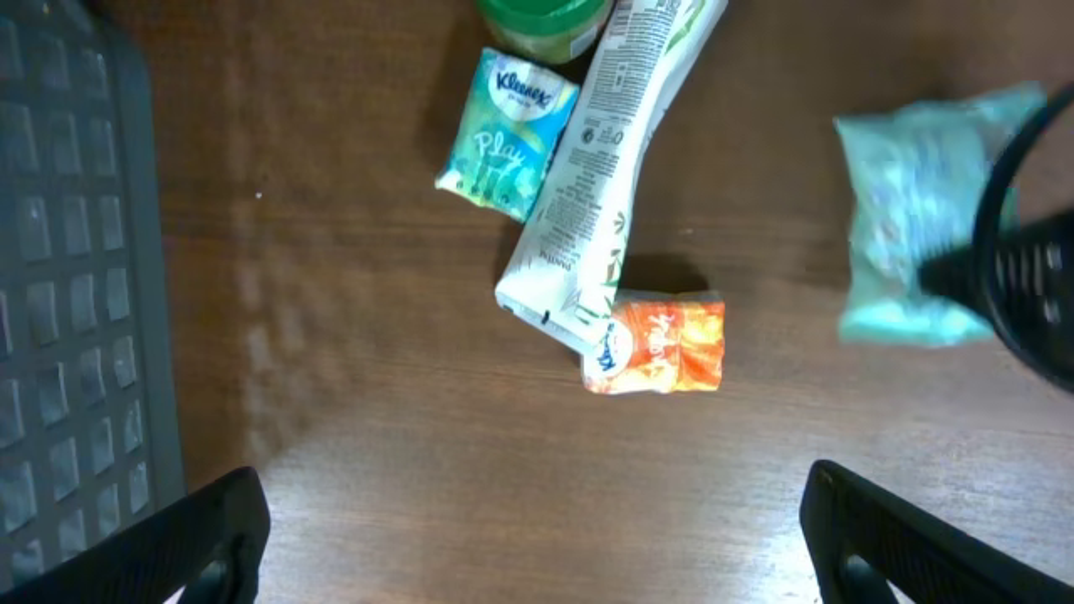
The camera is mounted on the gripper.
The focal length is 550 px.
Tell me how wide the orange packet located at <660, 346> is.
A. 33 mm B. 18 mm C. 61 mm D. 112 mm
Answer: C
Tell me how wide the blue-green Kleenex pack located at <509, 130> is.
A. 48 mm B. 26 mm C. 14 mm
Answer: A
What is the longest dimension of the blue-green Kleenex pack located at <509, 130>?
A. 146 mm B. 287 mm C. 75 mm
Answer: C
What distance separates the white tube located at <598, 185> from the camera?
A. 146 mm B. 258 mm C. 83 mm
Answer: B
Give me the depth of the orange packet located at <660, 346>.
A. 291 mm B. 143 mm
Answer: A
Report the point-to-point distance between the white tube located at <598, 185> and the orange packet located at <660, 346>.
A. 93 mm B. 61 mm
Answer: A
